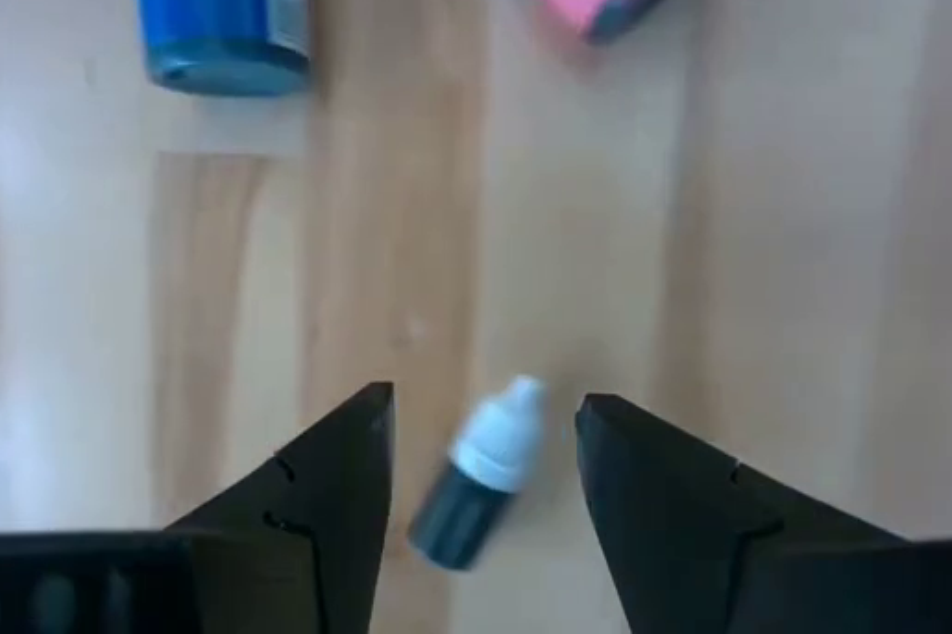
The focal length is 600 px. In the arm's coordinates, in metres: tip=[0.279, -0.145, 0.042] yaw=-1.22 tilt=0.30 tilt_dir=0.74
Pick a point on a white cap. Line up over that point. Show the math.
White cap: at (496, 442)
Going straight down, the gripper lands at: (494, 373)
Offset right in the picture ≈ 0.000 m
Offset up in the picture ≈ -0.014 m
Picture right, in the arm's axes = (cos(yaw), sin(yaw)) = (cos(-1.22), sin(-1.22)) = (0.344, -0.939)
Picture up, in the arm's axes = (-sin(yaw), cos(yaw)) = (0.939, 0.344)
Move = offset right * picture right + offset up * picture up = 0.000 * (0.344, -0.939) + (-0.014) * (0.939, 0.344) = (-0.013, -0.005) m
Target = tip + move = (0.279, -0.145) + (-0.013, -0.005) = (0.266, -0.150) m
Length of the move = sqrt((-0.013)^2 + (-0.005)^2) = 0.014 m
Lined up to begin with (within 0.02 m)? 0.014 < 0.02, so yes
